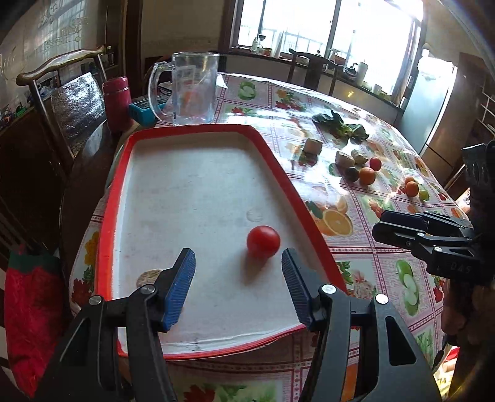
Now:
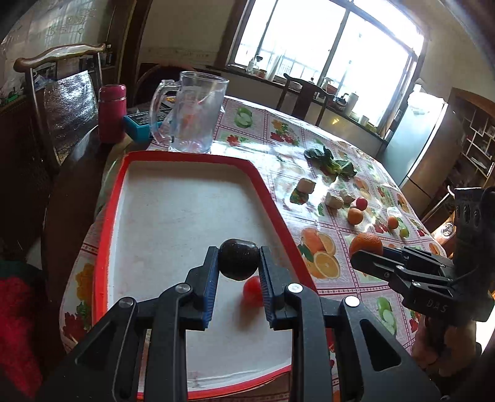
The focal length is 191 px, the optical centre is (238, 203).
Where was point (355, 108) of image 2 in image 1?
[366, 77]
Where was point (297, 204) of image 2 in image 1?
[305, 165]
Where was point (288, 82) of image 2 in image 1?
[295, 57]
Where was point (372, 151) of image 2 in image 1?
[389, 120]
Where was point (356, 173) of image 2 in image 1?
[368, 136]
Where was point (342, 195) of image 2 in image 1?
[354, 155]
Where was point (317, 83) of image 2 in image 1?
[324, 55]
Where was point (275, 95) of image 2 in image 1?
[284, 72]
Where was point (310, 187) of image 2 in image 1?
[318, 147]
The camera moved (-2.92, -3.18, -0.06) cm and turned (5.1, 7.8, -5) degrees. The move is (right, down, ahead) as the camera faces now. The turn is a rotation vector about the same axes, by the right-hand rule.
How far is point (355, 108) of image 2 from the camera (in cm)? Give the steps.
Same point in image 1: (366, 77)
Lens distortion: too large to triangulate
Estimated depth: about 145.8 cm
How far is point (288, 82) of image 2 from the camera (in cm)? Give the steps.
Same point in image 1: (295, 57)
Lens distortion: too large to triangulate
Estimated depth: about 126.9 cm
